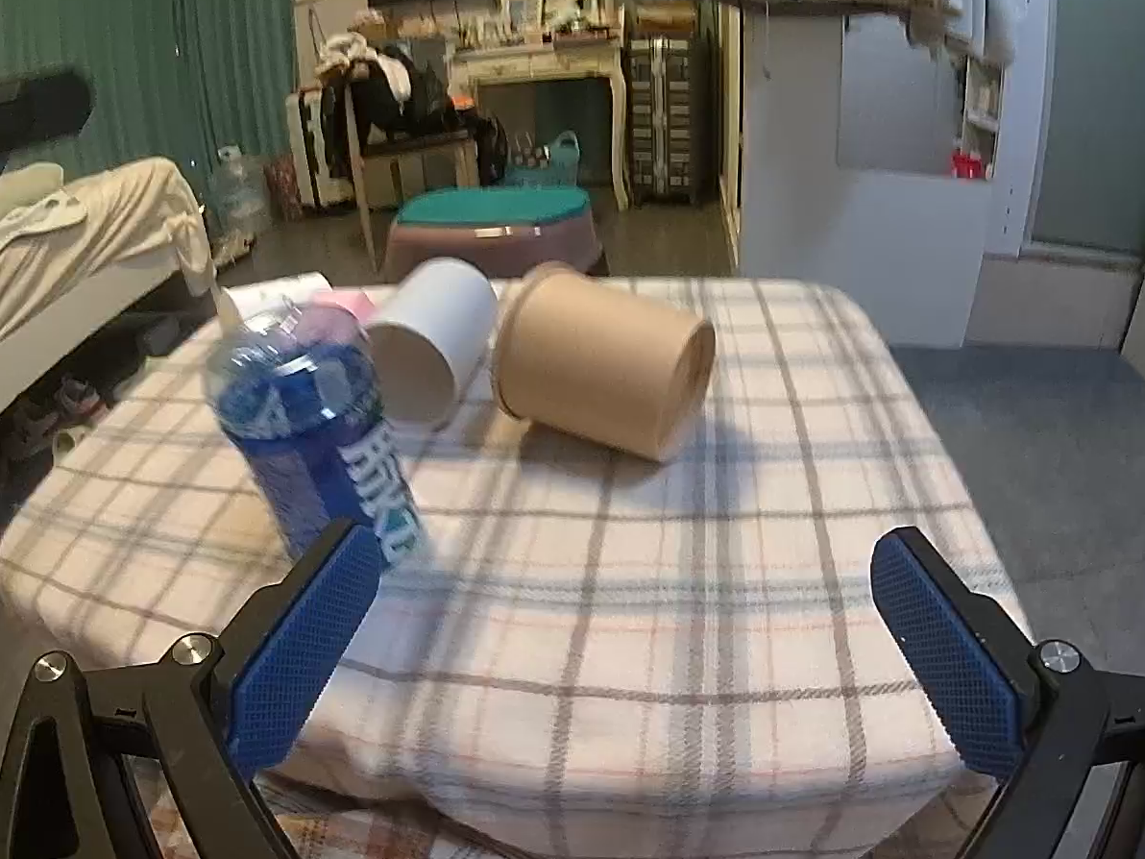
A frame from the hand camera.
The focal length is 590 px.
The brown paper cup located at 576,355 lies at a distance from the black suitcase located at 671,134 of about 2.21 metres.
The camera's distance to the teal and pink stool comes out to 0.81 metres.
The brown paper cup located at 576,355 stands 0.08 metres high.
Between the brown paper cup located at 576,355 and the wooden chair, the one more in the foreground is the brown paper cup.
